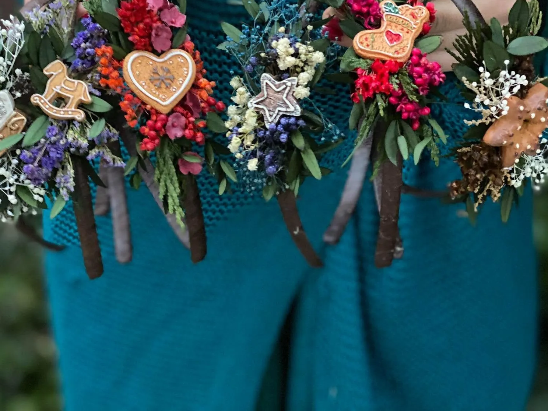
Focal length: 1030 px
**Question:** depth from camera for the surface at column 206, row 314
**Answer:** 115.6 centimetres

**Question:** what is distance between the rocking horse cookie at column 62, row 93 and the surface at column 206, row 314
**Answer:** 40.4 centimetres

**Question:** Range to the rocking horse cookie at column 62, row 93?
**Answer:** 84.4 centimetres

**Question:** Find which of the surface at column 491, row 304 and the surface at column 25, row 152 lies farther from the camera.
**Answer:** The surface at column 491, row 304

**Question:** What's the camera depth reading for the surface at column 227, row 14?
**Answer:** 100.6 centimetres

**Question:** So how far is the surface at column 227, row 14 from the surface at column 491, row 304?
**Answer:** 47.2 centimetres

